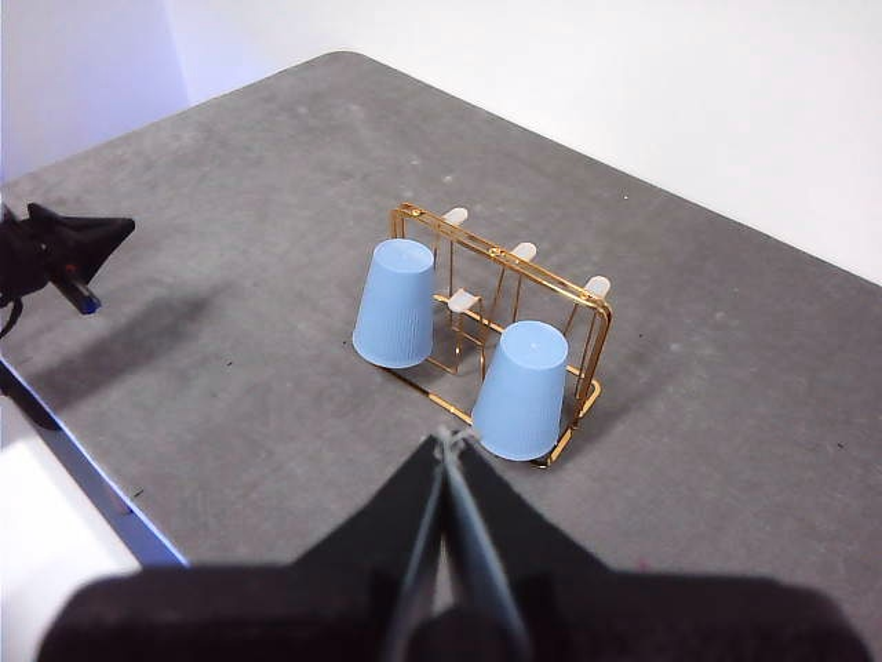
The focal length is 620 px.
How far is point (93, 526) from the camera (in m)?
0.533
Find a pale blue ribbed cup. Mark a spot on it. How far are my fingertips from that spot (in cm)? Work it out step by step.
Where the fingertips would meet: at (451, 448), depth ≈ 13.4 cm
Pale blue ribbed cup: at (516, 414), depth ≈ 51.7 cm
Forward = object depth − fingertip depth = 51.7 − 13.4 = 38.3 cm
Right of the fingertips ≈ 5.4 cm
Down from the fingertips ≈ 4.5 cm
Total distance = √(forward² + right² + down²) = √(38.3² + 5.4² + 4.5²) = 38.9 cm
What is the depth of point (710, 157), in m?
0.837
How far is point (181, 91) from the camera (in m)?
1.392
